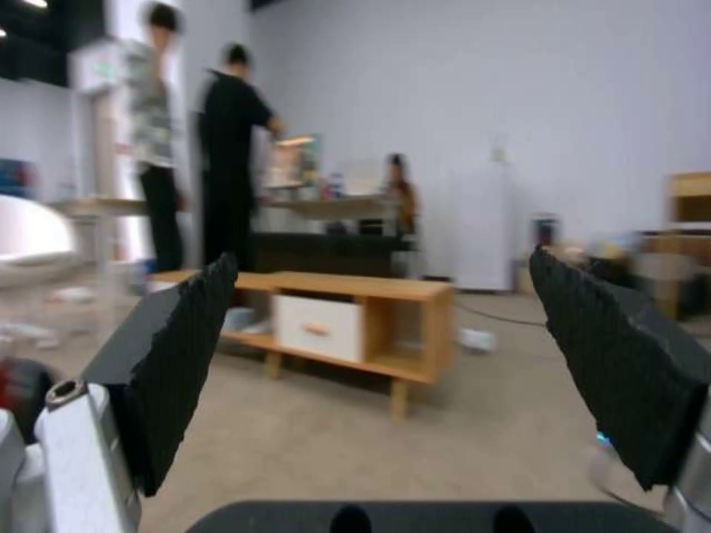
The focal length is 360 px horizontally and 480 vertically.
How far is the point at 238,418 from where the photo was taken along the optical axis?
1470 millimetres

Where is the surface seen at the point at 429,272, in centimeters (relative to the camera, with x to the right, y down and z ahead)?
(91.5, 3.0, 451.6)

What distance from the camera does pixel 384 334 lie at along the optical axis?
1628 millimetres

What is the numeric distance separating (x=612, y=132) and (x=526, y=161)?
0.788m

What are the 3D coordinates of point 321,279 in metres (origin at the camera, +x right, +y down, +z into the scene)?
(-0.168, 0.038, 1.742)

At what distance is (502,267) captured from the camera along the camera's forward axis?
3689 mm

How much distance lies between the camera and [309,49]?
5001 mm

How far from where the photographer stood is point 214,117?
2.471 metres

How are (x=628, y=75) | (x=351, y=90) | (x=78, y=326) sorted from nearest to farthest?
(x=78, y=326), (x=628, y=75), (x=351, y=90)

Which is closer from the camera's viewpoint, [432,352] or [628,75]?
[432,352]

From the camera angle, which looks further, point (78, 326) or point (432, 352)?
point (78, 326)

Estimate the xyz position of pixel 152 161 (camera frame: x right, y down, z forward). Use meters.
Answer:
(-1.324, -0.525, 2.324)

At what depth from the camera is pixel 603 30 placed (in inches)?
136.64

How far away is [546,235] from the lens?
3410mm

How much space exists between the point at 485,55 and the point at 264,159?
258.7cm

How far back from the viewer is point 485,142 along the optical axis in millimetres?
4070

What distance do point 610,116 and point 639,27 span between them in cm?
61.3

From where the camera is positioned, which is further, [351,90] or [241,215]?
[351,90]

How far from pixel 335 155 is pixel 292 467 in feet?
13.581

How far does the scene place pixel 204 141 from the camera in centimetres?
251.7

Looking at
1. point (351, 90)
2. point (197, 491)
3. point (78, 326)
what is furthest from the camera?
point (351, 90)

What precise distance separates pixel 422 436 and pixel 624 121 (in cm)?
352.6

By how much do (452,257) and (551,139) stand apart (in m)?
1.416
